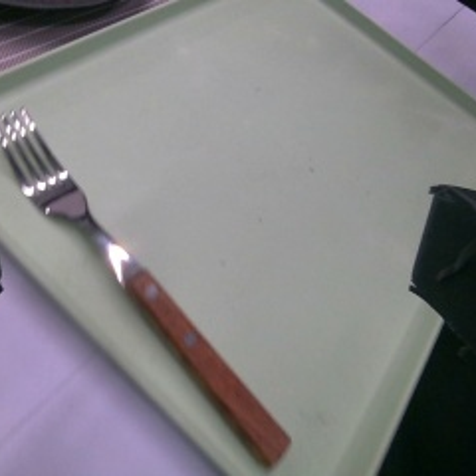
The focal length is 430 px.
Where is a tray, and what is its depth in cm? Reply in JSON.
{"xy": [256, 133], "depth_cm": 28.4}
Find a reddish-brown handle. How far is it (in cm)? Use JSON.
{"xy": [264, 437], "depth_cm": 18.3}
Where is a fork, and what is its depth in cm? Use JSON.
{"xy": [52, 191], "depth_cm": 21.6}
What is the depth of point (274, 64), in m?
0.328
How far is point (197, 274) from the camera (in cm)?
21.8
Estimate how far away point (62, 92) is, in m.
0.253
